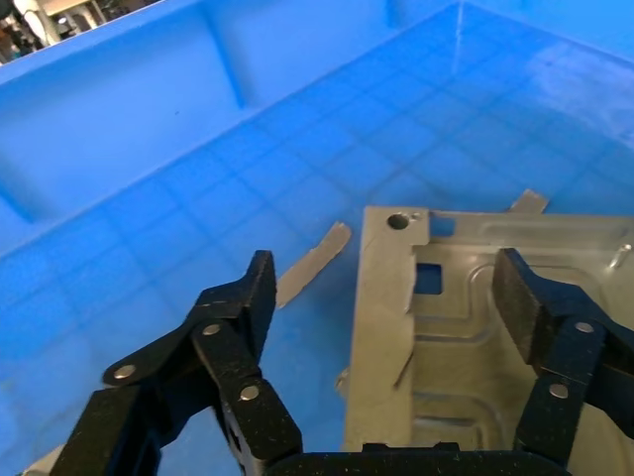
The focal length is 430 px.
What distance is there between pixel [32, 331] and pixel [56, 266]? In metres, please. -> 0.037
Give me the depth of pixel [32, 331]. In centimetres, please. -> 21.1
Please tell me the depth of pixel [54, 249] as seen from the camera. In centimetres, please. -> 24.4
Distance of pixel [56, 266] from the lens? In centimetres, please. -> 23.5
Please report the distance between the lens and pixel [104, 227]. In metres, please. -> 0.247
